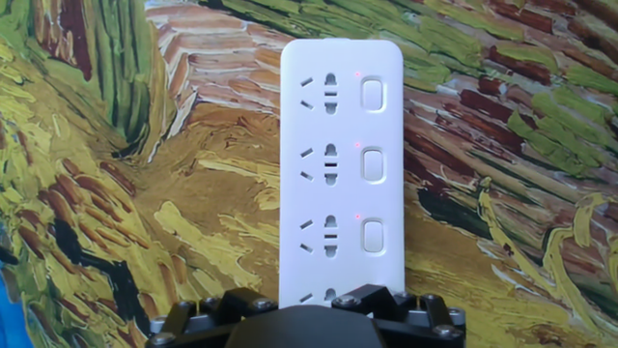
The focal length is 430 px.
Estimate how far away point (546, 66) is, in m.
0.292
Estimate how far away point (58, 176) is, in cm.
27.8
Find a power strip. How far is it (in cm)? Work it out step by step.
Pixel: (342, 72)
Edges: (281, 173), (403, 173)
Size in pixels = 403 - 281 = 122 px
Physical size ≈ 7.2 cm
Depth = focal length × physical size / size in pixels = 430 × 7.2 / 122 = 25.4 cm
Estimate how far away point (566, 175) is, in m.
0.289
